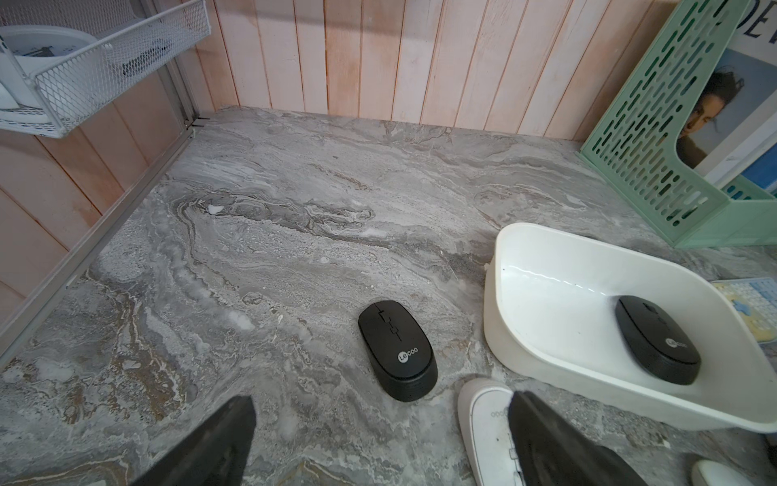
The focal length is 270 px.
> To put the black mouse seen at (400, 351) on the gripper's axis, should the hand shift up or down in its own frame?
down
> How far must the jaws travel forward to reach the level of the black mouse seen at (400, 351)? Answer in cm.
11.8 cm
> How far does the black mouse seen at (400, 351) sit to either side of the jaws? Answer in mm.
17 mm right
